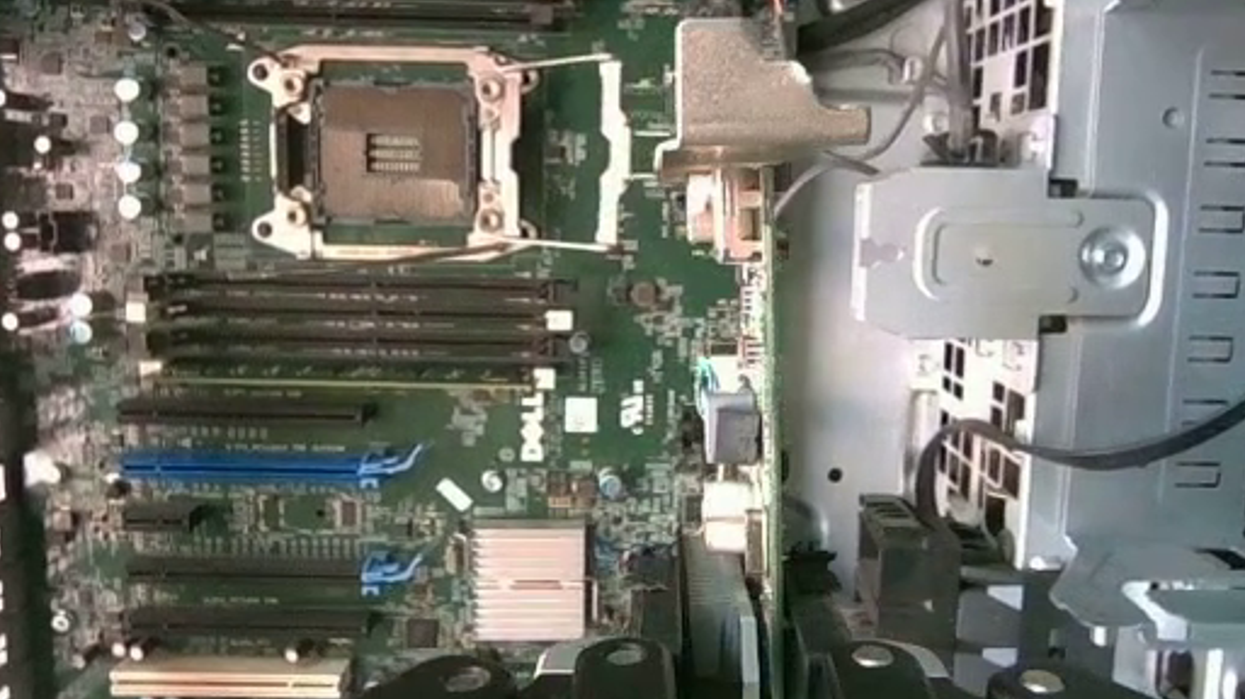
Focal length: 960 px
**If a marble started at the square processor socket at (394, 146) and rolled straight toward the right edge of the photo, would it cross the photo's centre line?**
yes

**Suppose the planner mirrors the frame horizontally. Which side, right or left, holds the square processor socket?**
right

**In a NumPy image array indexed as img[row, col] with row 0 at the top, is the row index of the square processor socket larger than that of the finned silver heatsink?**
no

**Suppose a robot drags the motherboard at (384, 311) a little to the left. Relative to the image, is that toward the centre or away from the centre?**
away from the centre

